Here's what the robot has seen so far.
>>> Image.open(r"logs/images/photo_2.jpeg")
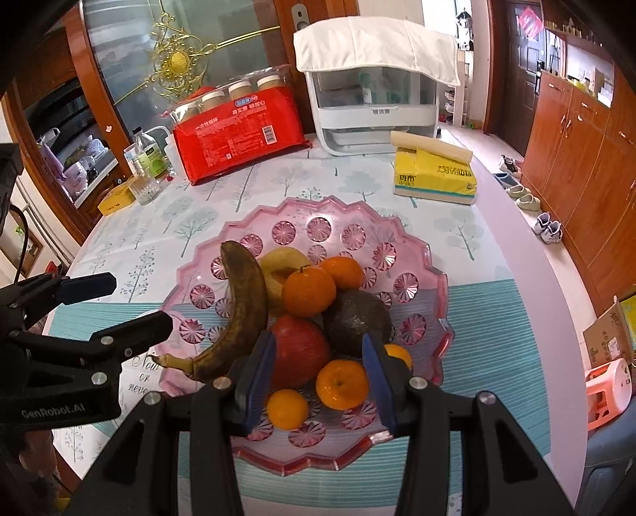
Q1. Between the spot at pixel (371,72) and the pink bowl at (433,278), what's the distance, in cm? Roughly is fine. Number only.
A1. 38

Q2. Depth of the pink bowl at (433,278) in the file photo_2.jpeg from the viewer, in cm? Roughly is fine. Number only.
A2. 19

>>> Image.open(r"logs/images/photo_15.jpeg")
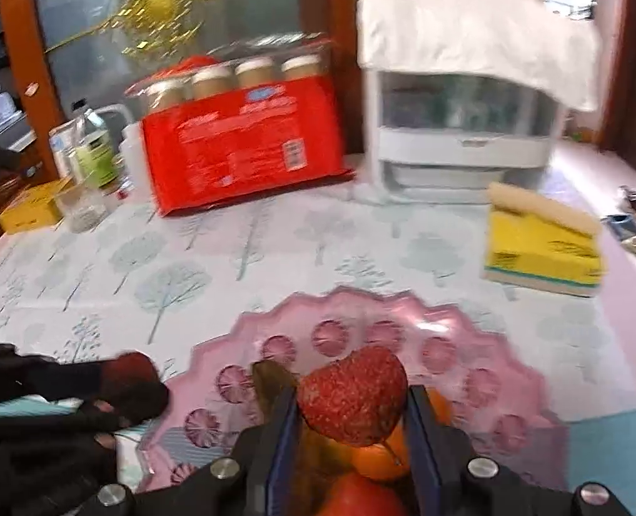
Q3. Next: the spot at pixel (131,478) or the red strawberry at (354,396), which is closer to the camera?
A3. red strawberry at (354,396)

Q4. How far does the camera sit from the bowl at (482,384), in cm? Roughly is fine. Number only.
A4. 25

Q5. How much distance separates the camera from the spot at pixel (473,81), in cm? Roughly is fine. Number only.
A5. 40

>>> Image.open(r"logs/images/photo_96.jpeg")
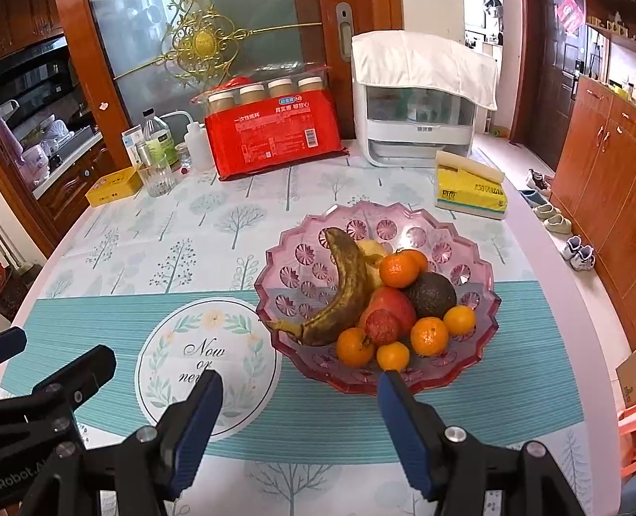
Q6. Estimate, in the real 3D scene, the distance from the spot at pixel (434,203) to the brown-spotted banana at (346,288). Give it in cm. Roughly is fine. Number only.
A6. 32

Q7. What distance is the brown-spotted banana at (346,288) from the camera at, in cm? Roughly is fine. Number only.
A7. 30

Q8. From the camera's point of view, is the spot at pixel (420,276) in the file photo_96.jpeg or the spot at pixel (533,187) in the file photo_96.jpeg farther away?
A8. spot at pixel (533,187) in the file photo_96.jpeg

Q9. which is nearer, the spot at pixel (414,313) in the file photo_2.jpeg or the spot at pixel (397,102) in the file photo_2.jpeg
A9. spot at pixel (414,313) in the file photo_2.jpeg

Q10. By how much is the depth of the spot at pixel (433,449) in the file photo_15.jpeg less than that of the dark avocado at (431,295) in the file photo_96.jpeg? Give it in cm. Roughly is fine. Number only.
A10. 22

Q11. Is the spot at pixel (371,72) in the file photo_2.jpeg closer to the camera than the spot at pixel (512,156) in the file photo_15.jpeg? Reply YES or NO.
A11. YES

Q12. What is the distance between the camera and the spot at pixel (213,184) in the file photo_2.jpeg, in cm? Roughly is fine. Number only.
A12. 49

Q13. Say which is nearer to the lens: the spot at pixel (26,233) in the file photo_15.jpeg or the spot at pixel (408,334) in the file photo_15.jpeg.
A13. spot at pixel (408,334) in the file photo_15.jpeg

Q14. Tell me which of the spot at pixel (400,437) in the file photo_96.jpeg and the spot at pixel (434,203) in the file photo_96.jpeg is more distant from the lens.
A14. spot at pixel (434,203) in the file photo_96.jpeg

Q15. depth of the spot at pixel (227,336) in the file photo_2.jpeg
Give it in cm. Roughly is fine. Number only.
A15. 19

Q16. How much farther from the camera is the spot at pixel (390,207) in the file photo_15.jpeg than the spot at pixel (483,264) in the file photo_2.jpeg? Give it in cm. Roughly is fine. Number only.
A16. 25

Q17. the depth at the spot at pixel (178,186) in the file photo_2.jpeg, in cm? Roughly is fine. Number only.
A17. 54

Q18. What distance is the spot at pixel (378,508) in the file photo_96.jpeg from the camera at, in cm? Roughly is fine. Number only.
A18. 20

